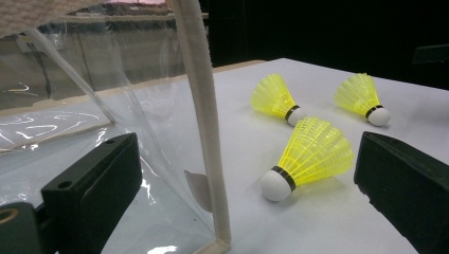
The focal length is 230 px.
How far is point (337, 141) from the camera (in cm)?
20.2
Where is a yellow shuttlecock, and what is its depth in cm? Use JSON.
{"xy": [356, 97], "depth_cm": 34.7}
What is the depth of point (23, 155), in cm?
25.0
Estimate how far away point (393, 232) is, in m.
0.18
